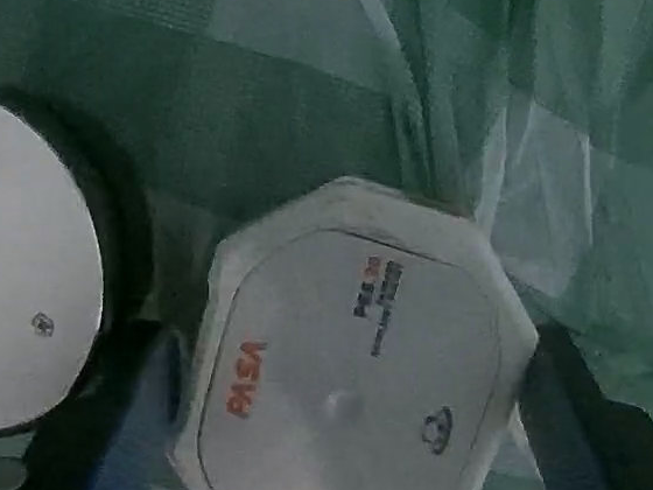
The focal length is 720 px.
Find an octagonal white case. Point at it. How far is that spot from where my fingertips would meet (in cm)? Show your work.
Where the fingertips would meet: at (354, 361), depth ≈ 12.9 cm
Octagonal white case: at (359, 414), depth ≈ 10.9 cm
Forward = object depth − fingertip depth = 10.9 − 12.9 = -2.0 cm
Right of the fingertips ≈ 0.1 cm
Down from the fingertips ≈ 0.3 cm
Total distance = √(forward² + right² + down²) = √((-2.0)² + 0.1² + 0.3²) = 2.0 cm
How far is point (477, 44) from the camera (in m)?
0.125
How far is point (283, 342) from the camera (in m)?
0.109
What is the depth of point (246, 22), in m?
0.127
